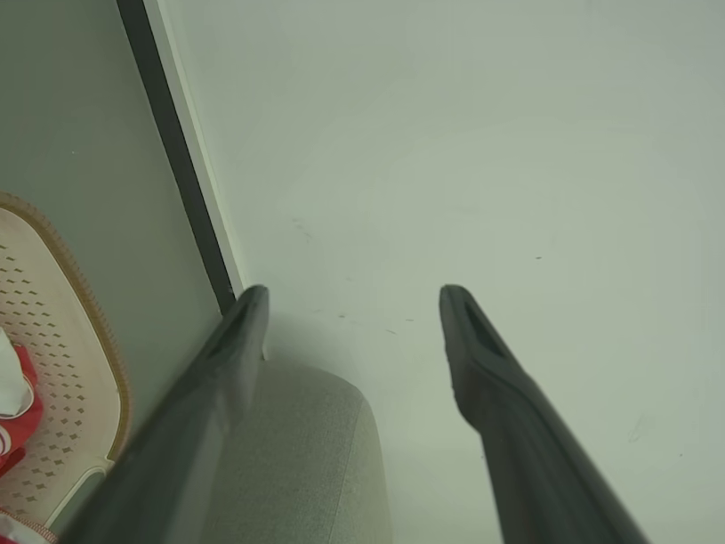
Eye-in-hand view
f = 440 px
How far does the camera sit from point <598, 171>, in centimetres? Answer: 60.7 cm
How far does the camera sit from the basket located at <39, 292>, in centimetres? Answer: 37.7 cm
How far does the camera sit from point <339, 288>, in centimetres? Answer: 78.1 cm
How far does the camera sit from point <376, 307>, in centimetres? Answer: 79.3 cm
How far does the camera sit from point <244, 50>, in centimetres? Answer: 58.9 cm
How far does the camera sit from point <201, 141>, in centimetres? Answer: 66.9 cm
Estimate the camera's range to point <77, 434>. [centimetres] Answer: 42.4 cm
